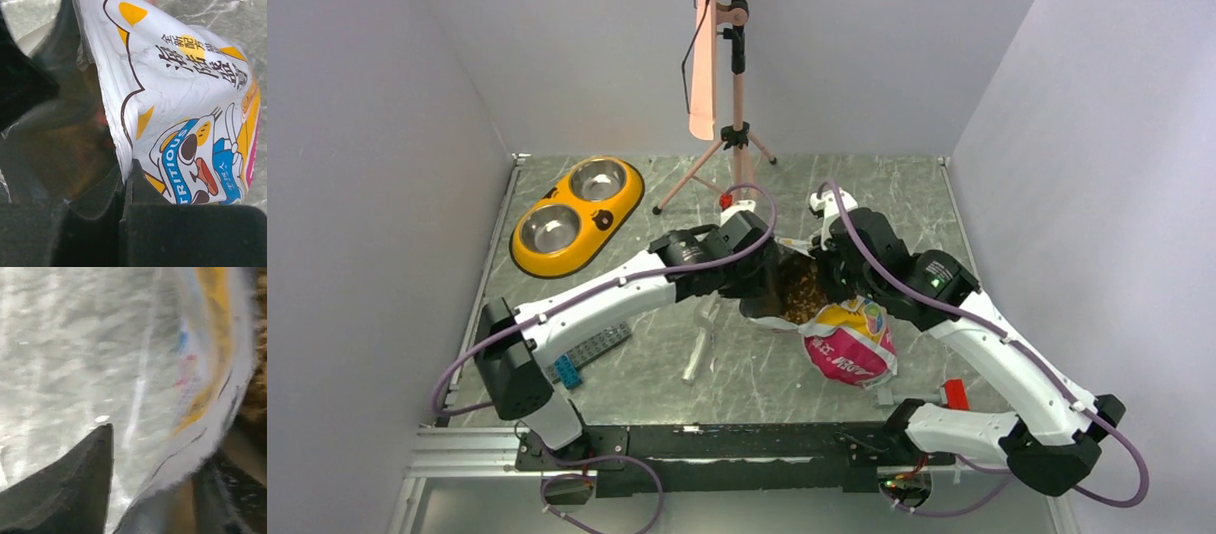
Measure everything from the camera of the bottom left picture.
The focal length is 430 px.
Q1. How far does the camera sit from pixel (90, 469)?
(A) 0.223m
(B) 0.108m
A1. B

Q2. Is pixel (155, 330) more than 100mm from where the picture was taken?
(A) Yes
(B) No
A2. A

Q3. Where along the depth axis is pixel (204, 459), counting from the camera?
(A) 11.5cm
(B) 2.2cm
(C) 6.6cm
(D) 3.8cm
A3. A

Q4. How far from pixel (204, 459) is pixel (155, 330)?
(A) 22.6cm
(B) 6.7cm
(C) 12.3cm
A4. A

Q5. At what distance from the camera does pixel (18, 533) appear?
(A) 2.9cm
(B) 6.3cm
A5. B

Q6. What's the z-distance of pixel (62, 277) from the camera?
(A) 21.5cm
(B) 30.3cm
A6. B

